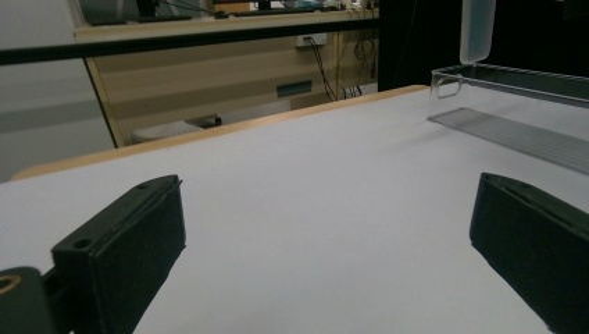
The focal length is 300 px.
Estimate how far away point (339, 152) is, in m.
0.382
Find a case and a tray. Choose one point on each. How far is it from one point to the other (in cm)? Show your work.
Case: at (478, 27), depth ≈ 36.6 cm
Tray: at (514, 105), depth ≈ 37.0 cm
Gap across the image ≈ 10.6 cm
Depth gap = 37.0 - 36.6 = 0.4 cm
Straight-line distance = √(gap across the image² + depth gap²) = √(10.6² + 0.4²) = 10.6 cm
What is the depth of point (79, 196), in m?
0.318
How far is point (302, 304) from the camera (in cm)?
19.1
